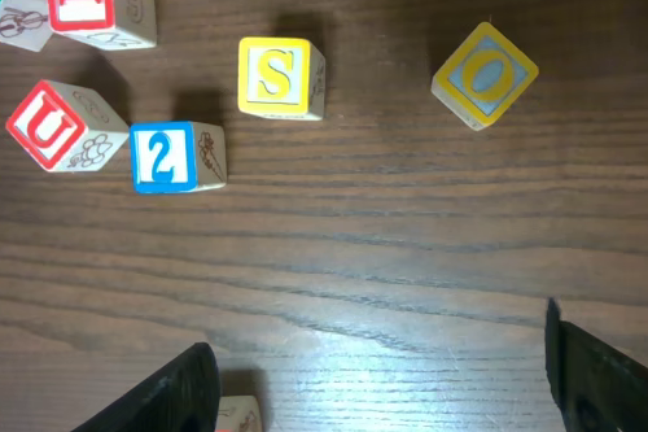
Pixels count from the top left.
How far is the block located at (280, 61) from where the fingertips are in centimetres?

12.8cm.

